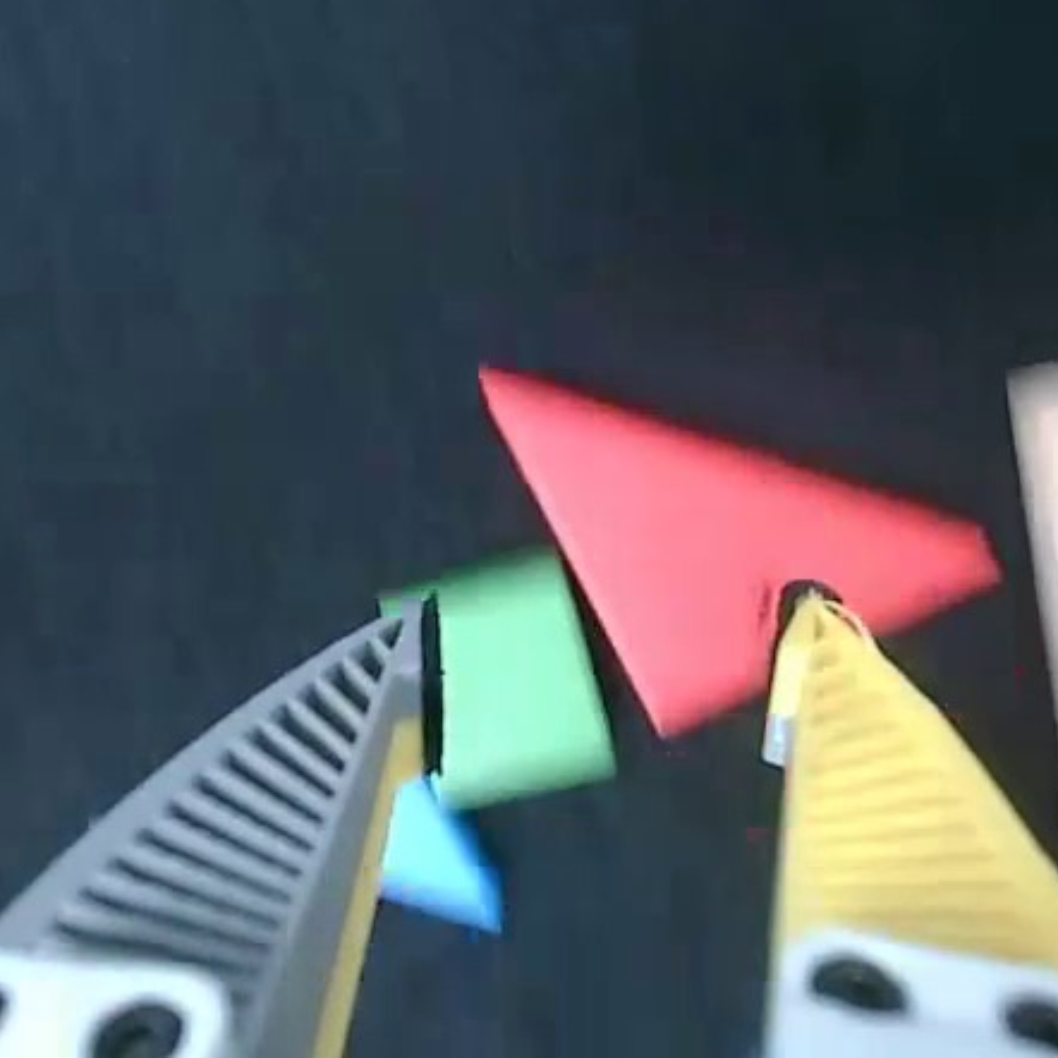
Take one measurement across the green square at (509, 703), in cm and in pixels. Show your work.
True size ≈ 4.2 cm
Endpoints: (467, 571), (537, 792)
Apparent size = √((537 - 467)² + (792 - 571)²) = 232 px
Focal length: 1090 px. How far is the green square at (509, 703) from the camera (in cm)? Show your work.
Depth = focal length · true size / apparent size = 1090 · 4.2 / 232 = 19.7 cm
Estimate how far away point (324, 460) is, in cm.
19.7
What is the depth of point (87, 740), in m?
0.21
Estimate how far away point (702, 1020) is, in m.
0.21
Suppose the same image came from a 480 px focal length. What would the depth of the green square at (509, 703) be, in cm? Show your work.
Depth = focal length · true size / apparent size = 480 · 4.2 / 232 = 8.7 cm
